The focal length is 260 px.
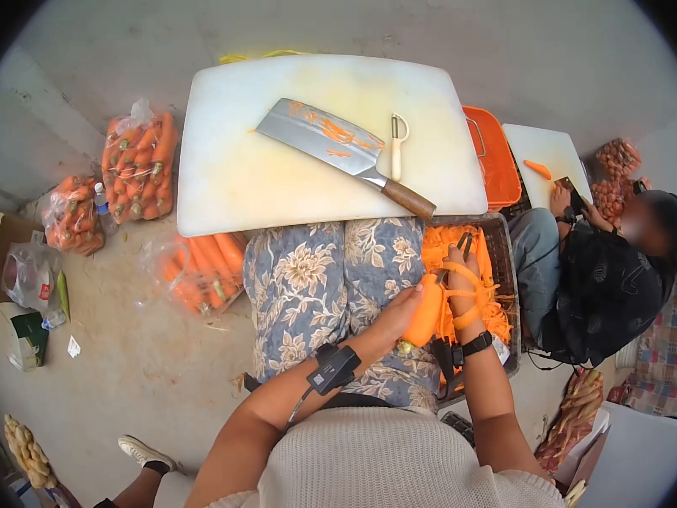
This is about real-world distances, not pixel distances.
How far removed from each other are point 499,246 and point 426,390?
497 millimetres

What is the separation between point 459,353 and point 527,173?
27.50 inches

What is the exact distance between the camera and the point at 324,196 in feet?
1.29

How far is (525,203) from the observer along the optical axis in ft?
2.57

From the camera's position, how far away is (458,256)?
15.50 inches

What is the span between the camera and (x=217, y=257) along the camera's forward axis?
621 mm

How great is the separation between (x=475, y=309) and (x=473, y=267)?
7.2 centimetres

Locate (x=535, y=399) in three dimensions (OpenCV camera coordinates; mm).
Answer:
(1079, 769, 937)

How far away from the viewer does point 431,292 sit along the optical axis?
377mm

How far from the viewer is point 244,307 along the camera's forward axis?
775mm

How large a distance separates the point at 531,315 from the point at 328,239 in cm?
72.0

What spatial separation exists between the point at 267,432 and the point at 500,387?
1.123 feet

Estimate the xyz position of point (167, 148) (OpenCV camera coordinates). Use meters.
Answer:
(-0.511, -0.324, 0.612)

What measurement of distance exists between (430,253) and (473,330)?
288 mm

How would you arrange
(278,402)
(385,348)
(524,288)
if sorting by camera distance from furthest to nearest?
(524,288), (385,348), (278,402)

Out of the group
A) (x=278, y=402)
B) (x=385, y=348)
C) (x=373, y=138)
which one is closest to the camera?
(x=278, y=402)

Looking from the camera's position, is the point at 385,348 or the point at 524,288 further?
the point at 524,288

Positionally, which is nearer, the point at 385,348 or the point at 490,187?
the point at 385,348

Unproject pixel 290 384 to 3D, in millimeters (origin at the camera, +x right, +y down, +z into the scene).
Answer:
(-68, 185, 333)

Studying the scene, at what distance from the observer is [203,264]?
0.62 m

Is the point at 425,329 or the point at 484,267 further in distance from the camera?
the point at 484,267

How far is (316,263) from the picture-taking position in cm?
42.2

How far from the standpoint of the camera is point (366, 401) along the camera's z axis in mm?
337
